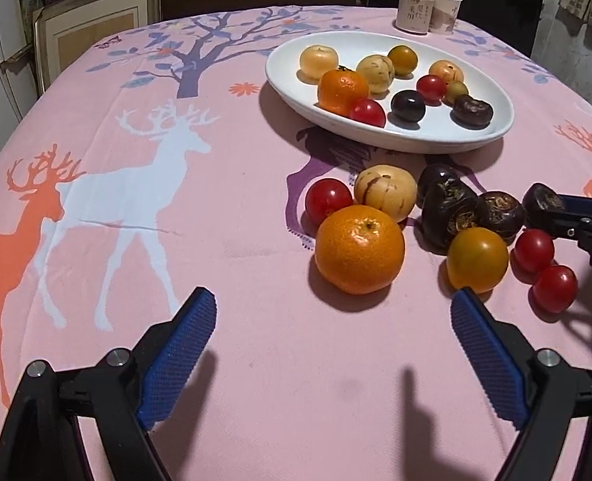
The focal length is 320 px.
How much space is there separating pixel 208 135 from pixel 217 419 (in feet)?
0.720

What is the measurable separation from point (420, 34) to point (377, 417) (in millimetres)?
622

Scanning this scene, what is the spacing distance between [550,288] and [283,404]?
6.47 inches

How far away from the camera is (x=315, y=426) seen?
0.132 meters

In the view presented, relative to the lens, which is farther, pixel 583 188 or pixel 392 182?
pixel 583 188

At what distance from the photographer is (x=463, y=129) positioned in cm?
26.5

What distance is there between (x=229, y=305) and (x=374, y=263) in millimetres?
79

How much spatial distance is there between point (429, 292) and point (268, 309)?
9.1cm

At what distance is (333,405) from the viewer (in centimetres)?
13.8

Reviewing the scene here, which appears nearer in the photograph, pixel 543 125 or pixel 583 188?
pixel 583 188

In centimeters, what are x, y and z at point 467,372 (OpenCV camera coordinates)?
(8.7, 7.2, 14.3)

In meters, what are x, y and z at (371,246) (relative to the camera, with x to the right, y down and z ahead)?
(0.036, 0.003, 0.151)

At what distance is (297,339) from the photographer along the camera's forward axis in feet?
0.521

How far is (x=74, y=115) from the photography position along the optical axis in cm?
28.5

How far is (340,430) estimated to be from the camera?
130mm

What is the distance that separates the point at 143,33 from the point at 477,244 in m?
0.647

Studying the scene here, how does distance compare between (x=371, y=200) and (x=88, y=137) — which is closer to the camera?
(x=371, y=200)

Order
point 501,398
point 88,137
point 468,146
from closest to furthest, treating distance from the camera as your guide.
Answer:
point 501,398
point 468,146
point 88,137

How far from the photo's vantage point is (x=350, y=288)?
0.160 metres

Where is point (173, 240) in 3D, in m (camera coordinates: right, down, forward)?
(-0.077, 0.001, 0.194)

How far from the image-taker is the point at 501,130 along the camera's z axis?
218mm

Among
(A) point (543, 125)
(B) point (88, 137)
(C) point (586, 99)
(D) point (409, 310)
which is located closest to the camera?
(D) point (409, 310)

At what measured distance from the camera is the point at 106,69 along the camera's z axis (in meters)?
0.366
